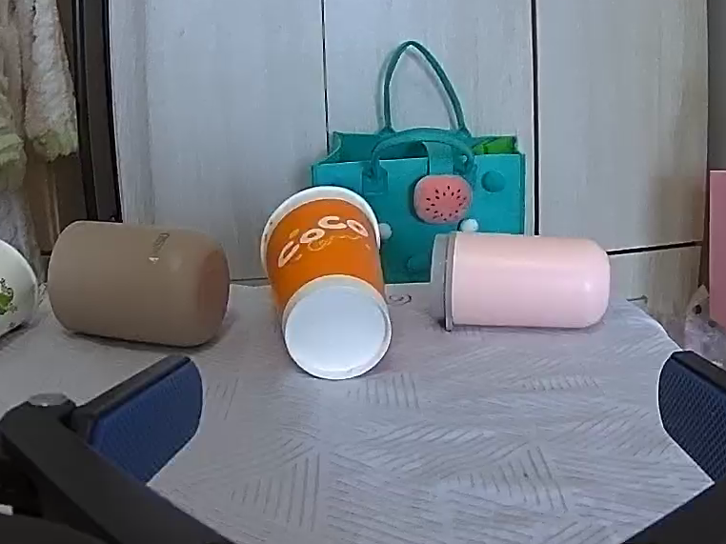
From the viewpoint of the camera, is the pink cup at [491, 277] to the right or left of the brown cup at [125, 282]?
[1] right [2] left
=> 1
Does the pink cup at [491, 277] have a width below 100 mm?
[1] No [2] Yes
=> 2
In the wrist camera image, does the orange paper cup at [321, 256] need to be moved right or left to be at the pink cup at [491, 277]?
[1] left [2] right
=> 2
